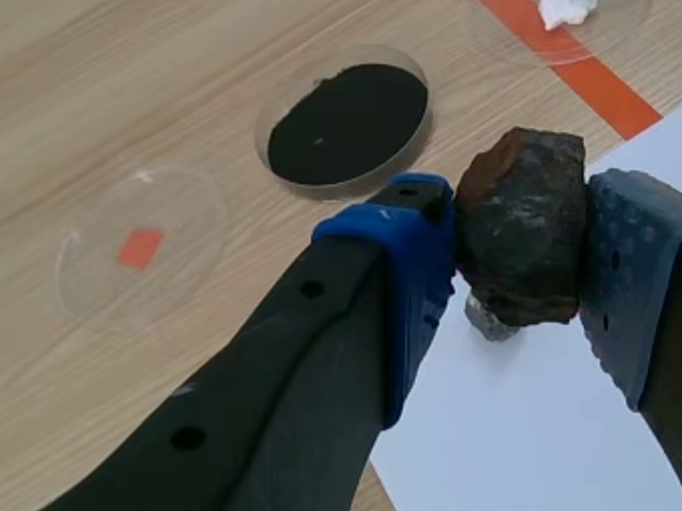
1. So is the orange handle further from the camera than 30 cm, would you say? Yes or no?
Not in frame.
